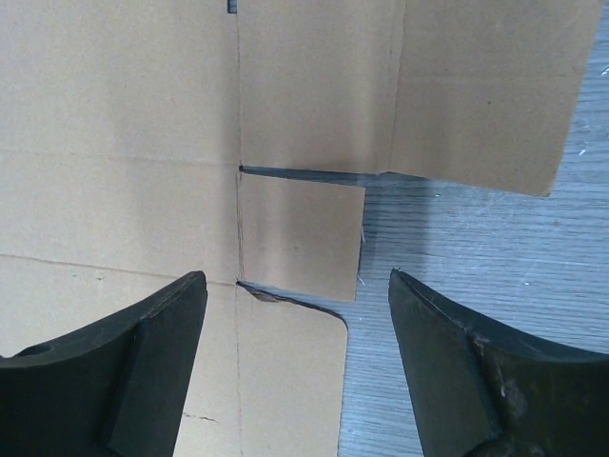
Depth of the spot at (522, 276) from the viewer? Give it in inches.

6.3 inches.

Estimate the distance between the camera and the spot at (69, 146). Give it in inches.

7.2 inches.

How far do you reckon the spot at (69, 146) is from the spot at (224, 240)? Give it in inches.

3.5 inches.

Identify whichever of the spot at (416, 107) and the spot at (36, 106) lies farther from the camera.

The spot at (36, 106).

Need to know the nearer one: the spot at (426, 389) or the spot at (224, 240).

The spot at (426, 389).

What is the distance between the camera and the spot at (309, 185)? Give it in inches.

6.5 inches.

How far apart, point to point, are the spot at (522, 276) and the spot at (36, 106)? Give it in inches.

9.4 inches.

